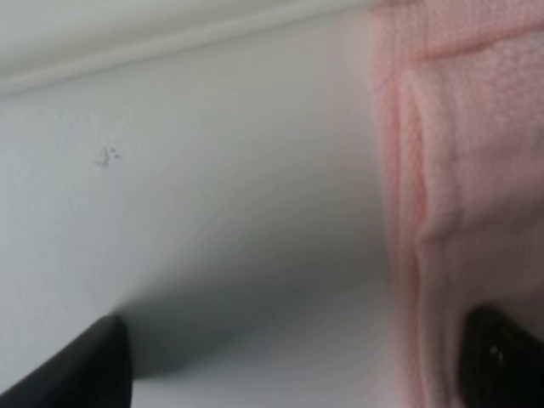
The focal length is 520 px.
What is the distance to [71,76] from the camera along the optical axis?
100mm

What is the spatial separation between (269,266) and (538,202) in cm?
5.7

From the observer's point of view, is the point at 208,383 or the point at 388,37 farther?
the point at 208,383

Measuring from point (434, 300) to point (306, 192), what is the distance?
36 mm

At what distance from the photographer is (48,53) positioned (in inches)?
3.84

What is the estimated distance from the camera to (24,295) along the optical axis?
11.2 cm

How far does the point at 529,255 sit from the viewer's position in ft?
0.363

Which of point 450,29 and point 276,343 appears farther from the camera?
point 276,343

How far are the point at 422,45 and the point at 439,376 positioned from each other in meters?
0.072

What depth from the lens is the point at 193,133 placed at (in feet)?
0.345

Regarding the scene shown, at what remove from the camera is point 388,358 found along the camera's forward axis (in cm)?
12.5

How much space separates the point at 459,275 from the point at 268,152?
4.8cm

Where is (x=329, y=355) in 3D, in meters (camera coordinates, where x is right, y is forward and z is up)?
(0.014, 0.124, -0.037)

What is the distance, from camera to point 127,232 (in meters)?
0.110

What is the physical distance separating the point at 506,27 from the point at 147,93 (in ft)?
0.226

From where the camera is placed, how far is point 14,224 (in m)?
0.107

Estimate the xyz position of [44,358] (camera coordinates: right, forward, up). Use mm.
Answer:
(-51, 117, -35)

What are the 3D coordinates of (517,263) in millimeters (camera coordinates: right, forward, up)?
(52, 111, -13)

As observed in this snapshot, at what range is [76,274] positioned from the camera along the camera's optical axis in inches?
4.39

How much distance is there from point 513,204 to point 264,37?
0.197ft
